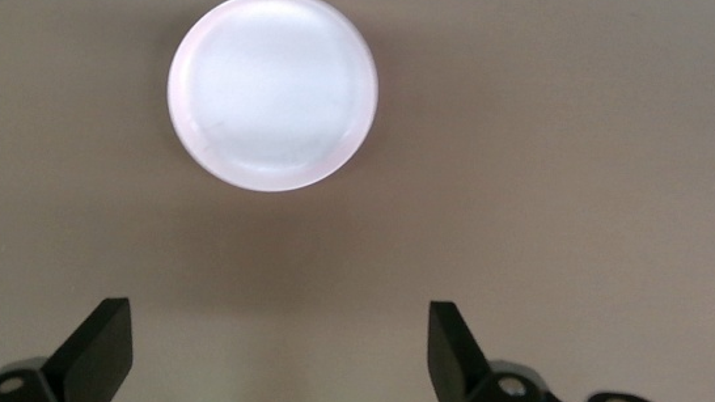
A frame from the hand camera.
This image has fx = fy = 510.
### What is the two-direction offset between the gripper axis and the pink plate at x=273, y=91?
left: 29 millimeters and up: 59 millimeters

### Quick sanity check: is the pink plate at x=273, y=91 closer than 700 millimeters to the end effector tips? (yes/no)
yes

